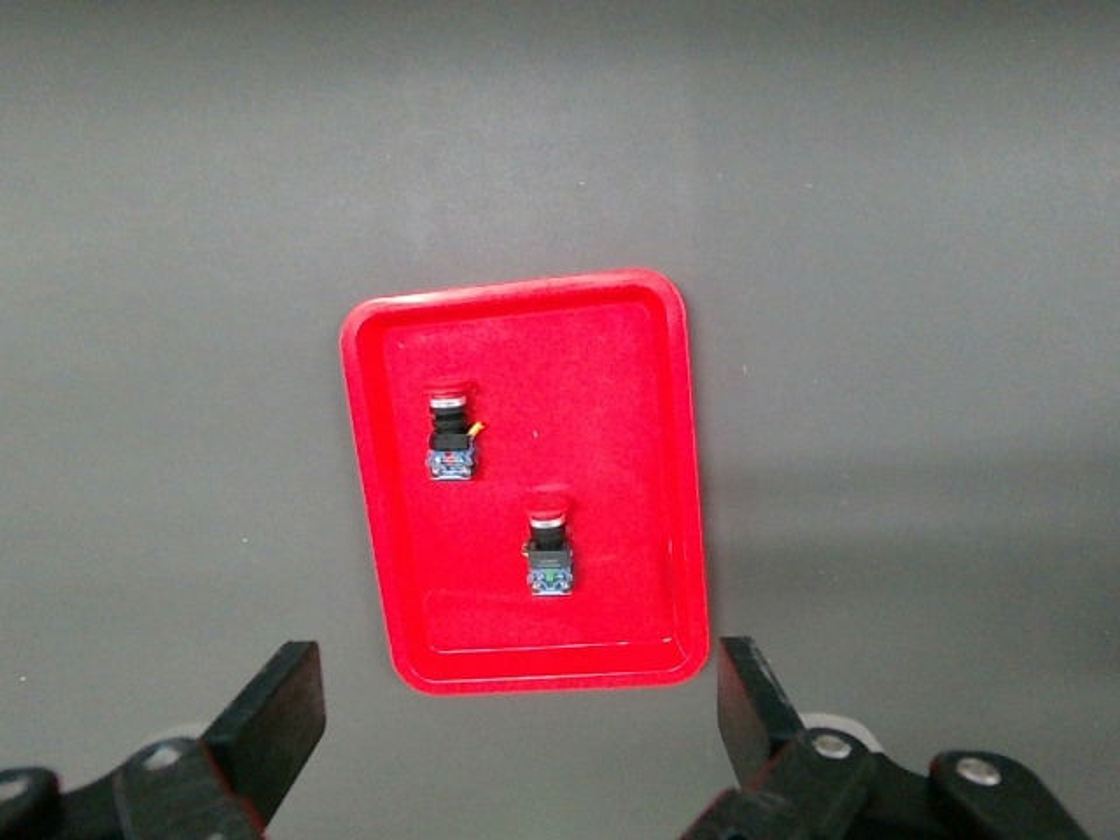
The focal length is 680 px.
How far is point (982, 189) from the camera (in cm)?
48.6
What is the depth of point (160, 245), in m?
0.55
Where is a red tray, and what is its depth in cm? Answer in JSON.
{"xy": [573, 363], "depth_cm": 53.5}
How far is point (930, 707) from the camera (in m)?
0.56
